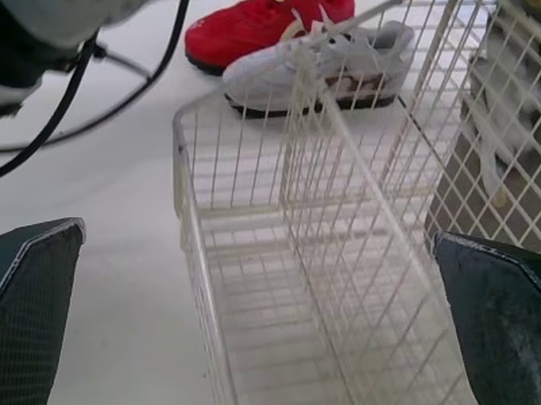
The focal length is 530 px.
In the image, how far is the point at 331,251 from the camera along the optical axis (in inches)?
13.65

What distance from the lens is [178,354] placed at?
11.42 inches

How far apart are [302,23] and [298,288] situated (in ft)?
0.954

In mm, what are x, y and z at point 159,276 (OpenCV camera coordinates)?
(-70, 46, 325)

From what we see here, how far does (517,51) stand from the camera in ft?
0.779

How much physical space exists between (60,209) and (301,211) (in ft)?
0.548

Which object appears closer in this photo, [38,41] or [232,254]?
[38,41]

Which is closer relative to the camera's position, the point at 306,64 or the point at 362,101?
the point at 306,64

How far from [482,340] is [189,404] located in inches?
8.54

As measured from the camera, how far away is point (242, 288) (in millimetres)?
324

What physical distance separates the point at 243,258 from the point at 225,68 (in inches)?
8.60

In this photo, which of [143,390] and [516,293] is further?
[143,390]

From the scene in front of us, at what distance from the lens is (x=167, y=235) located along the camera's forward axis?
1.141ft

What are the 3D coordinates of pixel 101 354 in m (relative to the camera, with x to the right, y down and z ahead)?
(-0.094, 0.085, 0.285)

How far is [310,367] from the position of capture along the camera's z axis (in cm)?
29.1

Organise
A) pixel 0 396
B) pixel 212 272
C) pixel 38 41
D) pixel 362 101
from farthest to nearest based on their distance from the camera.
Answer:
1. pixel 362 101
2. pixel 212 272
3. pixel 38 41
4. pixel 0 396

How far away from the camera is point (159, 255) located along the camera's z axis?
0.336 m

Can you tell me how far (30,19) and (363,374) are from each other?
239 millimetres

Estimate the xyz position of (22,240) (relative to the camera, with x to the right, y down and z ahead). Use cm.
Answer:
(-3.7, 0.6, 7.7)

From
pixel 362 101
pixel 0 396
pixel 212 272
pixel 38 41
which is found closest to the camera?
pixel 0 396

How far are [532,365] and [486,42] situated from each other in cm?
21.2

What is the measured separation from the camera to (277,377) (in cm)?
28.6

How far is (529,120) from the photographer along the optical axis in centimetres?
23.9
